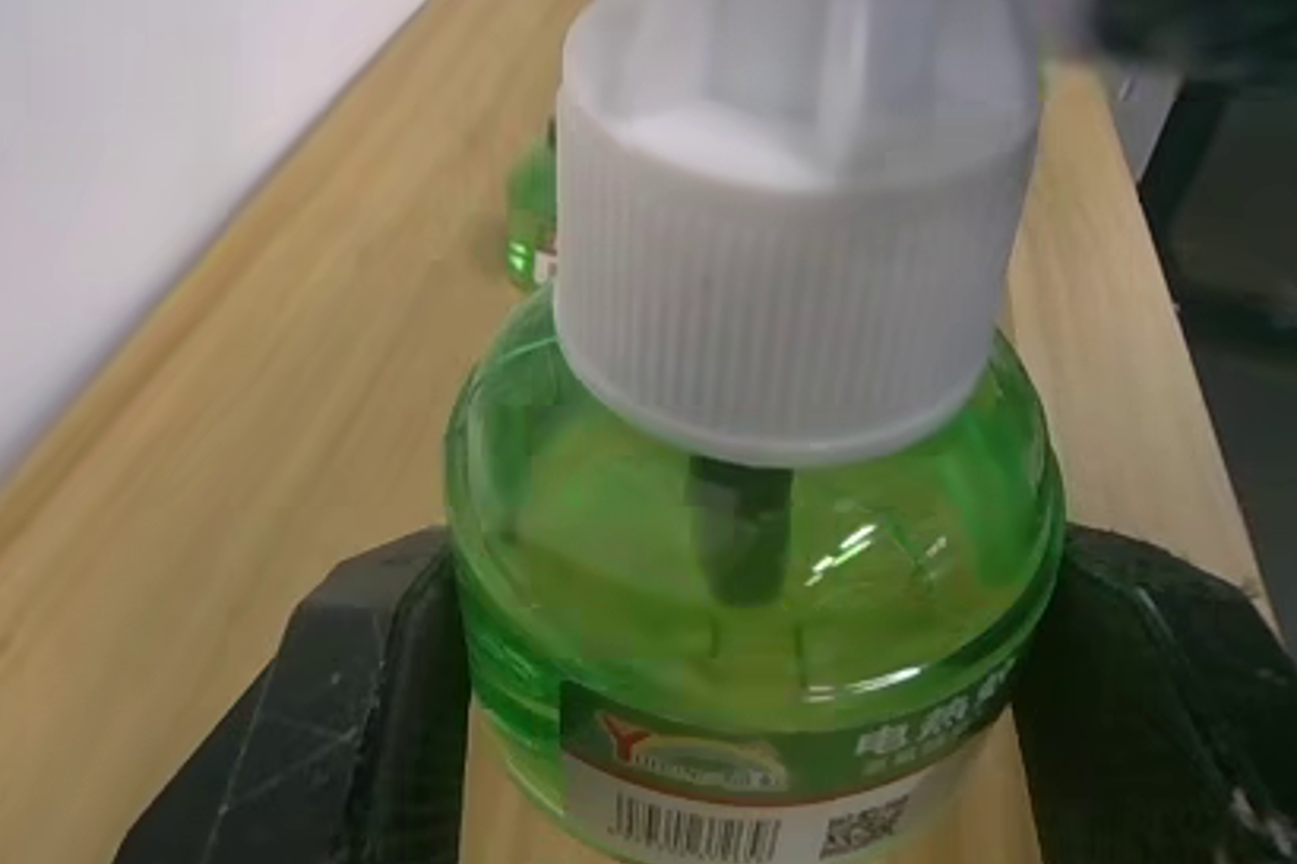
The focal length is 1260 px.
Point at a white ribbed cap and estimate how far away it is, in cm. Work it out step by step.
Pixel: (798, 68)
Edge pixels: (564, 82), (1036, 82)
Span in the image = 1036 - 564 = 472 px
Actual span ≈ 2.3 cm
Distance = focal length · actual span / span in the image = 1260 · 2.3 / 472 = 6.1 cm
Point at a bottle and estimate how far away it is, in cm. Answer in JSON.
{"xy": [754, 485], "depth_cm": 7.2}
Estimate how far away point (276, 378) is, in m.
0.32
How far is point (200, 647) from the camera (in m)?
0.25
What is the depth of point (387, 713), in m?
0.07
